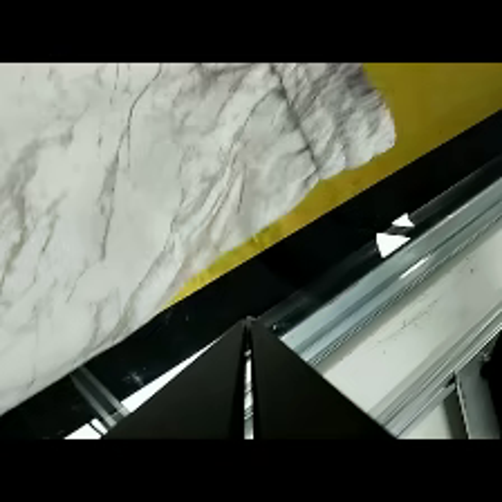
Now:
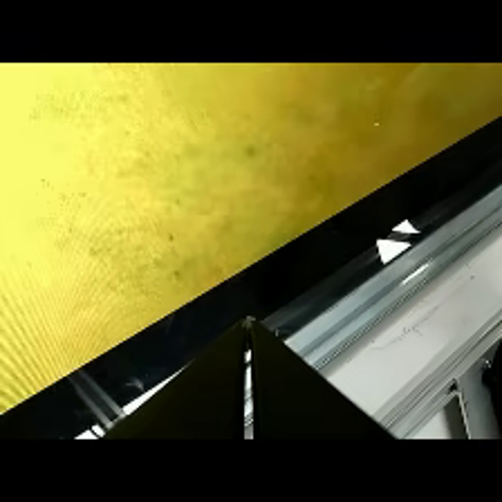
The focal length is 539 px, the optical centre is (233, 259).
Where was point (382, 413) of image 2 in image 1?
[379, 409]
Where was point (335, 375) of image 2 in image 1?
[332, 370]
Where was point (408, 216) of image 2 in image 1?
[408, 209]
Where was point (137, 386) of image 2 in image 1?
[136, 380]
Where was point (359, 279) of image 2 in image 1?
[359, 272]
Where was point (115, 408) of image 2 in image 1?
[113, 402]
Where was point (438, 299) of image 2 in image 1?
[437, 292]
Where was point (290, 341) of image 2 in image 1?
[287, 337]
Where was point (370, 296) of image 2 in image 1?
[370, 290]
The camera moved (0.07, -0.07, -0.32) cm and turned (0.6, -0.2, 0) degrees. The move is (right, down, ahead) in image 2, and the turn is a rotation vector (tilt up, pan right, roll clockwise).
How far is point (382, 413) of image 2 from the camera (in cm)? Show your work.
Match in image 1: (379, 409)
Lens distortion: small
Without the rotation = (379, 409) rotated by (-0.6, 0.2, 0) degrees = (381, 415)
Shift in y = 415 - 413 = 2 px, too small to triangulate
Depth ~ 45.1 cm
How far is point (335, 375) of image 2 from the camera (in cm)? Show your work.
Match in image 1: (332, 370)
Lens distortion: small
Without the rotation = (332, 370) rotated by (-0.6, 0.2, 0) degrees = (334, 376)
Shift in x = 334 - 335 = -1 px, too small to triangulate
Depth ~ 41.4 cm
